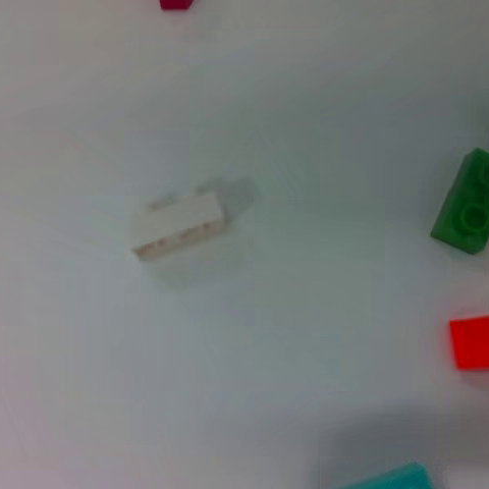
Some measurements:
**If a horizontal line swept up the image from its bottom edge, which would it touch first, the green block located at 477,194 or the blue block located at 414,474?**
the blue block

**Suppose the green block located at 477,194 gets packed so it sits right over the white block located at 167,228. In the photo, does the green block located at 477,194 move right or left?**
left

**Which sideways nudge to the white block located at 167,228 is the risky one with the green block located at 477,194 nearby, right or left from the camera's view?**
right

